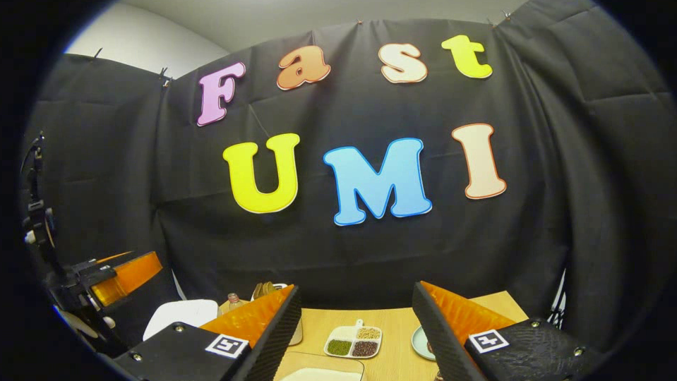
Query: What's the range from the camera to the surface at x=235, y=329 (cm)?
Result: Approx. 7.9 centimeters.
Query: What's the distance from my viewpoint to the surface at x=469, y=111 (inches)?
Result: Approx. 28.9 inches.
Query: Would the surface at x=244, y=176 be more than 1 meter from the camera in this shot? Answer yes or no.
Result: No.
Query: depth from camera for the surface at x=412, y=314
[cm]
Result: Approx. 64.3 centimeters.
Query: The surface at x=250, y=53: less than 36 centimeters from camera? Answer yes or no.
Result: No.
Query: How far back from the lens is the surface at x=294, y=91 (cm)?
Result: Approx. 83.6 centimeters.
